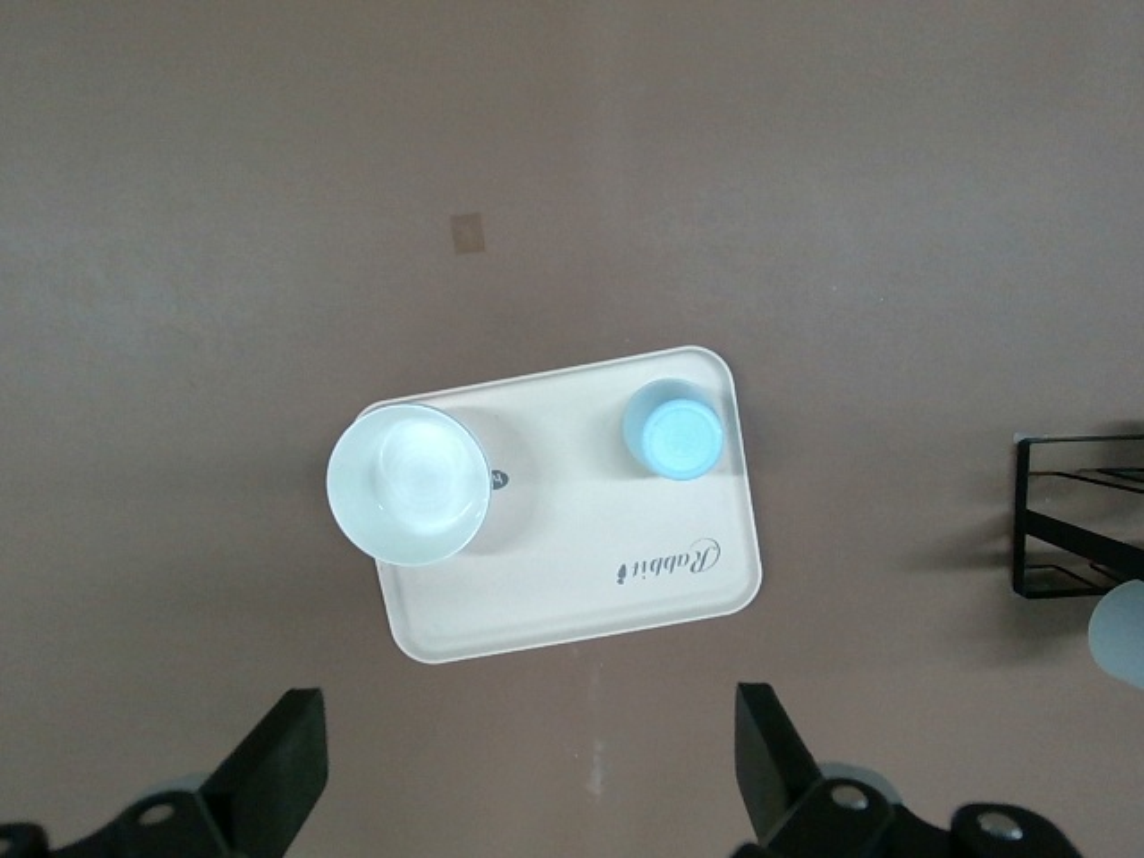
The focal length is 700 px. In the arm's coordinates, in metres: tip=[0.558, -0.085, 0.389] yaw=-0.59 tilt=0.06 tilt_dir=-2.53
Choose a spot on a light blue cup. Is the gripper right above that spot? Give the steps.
Light blue cup: at (672, 428)
Where the gripper would land: (575, 443)
Offset right in the image: about 0.065 m
Offset up in the image: about 0.025 m
Image right, in the arm's axes = (cos(yaw), sin(yaw)) = (cos(-0.59), sin(-0.59)) = (0.831, -0.556)
Image up, in the arm's axes = (-sin(yaw), cos(yaw)) = (0.556, 0.831)
Move = offset right * image right + offset up * image up = 0.065 * (0.831, -0.556) + 0.025 * (0.556, 0.831) = (0.068, -0.015) m
Goal = tip + move = (0.558, -0.085) + (0.068, -0.015) = (0.626, -0.100) m
Distance to move = sqrt(0.068^2 + (-0.015)^2) = 0.070 m
Lined up (within 0.02 m)? 0.070 >= 0.02, so no
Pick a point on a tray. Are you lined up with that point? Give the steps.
Tray: at (594, 546)
Where the gripper would land: (575, 443)
Offset right in the image: about 0.013 m
Offset up in the image: about -0.085 m
Image right, in the arm's axes = (cos(yaw), sin(yaw)) = (cos(-0.59), sin(-0.59)) = (0.831, -0.556)
Image up, in the arm's axes = (-sin(yaw), cos(yaw)) = (0.556, 0.831)
Move = offset right * image right + offset up * image up = 0.013 * (0.831, -0.556) + (-0.085) * (0.556, 0.831) = (-0.036, -0.078) m
Goal = tip + move = (0.558, -0.085) + (-0.036, -0.078) = (0.522, -0.163) m
Distance to move = sqrt((-0.036)^2 + (-0.078)^2) = 0.086 m
Lined up (within 0.02 m)? 0.086 >= 0.02, so no
